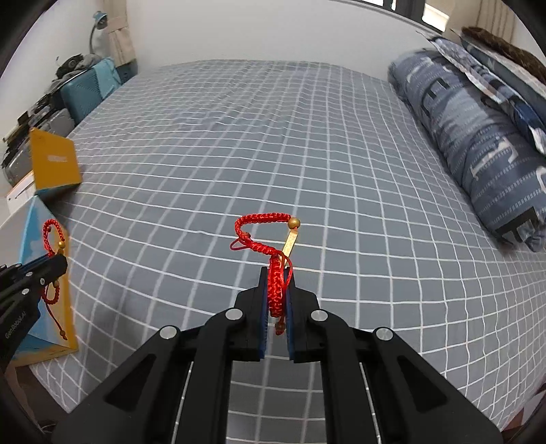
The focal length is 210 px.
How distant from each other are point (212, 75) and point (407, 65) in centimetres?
81.7

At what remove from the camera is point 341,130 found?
503 mm

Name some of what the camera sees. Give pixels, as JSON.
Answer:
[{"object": "teal case", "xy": [89, 89]}]

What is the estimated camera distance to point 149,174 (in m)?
0.360

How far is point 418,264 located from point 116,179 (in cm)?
58.6

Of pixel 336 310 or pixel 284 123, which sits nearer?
pixel 336 310

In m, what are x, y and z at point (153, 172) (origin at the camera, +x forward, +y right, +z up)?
(0.361, -0.252, 0.100)

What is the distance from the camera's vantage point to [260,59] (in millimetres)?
784

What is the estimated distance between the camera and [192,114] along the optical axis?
0.532 metres

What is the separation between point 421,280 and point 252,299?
276 mm

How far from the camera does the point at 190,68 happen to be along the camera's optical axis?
73.7 cm

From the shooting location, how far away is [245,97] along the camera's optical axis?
1.966ft

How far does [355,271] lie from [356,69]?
0.967 m

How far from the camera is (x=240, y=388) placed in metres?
0.166

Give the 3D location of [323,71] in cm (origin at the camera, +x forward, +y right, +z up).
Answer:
(71.3, 19.0, 64.3)

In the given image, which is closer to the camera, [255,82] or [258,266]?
[258,266]

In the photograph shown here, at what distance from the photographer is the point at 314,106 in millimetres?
584

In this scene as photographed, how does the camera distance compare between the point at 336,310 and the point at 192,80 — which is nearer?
the point at 336,310
